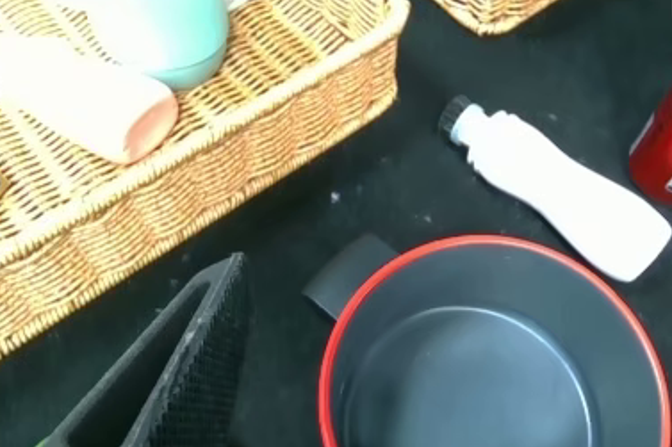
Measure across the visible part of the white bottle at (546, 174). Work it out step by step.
True size: about 15.1 cm
Endpoints: (453, 100), (653, 260)
Size in pixels = sqrt((653 - 453)^2 + (260 - 100)^2) = 256 px
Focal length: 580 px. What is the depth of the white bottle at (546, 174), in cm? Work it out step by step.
Depth = focal length * true size / size in pixels = 580 * 15.1 / 256 = 34.2 cm
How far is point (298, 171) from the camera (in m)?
0.349
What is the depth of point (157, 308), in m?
0.305
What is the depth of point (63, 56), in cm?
31.8
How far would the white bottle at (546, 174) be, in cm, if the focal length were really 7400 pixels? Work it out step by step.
Depth = focal length * true size / size in pixels = 7400 * 15.1 / 256 = 436.5 cm
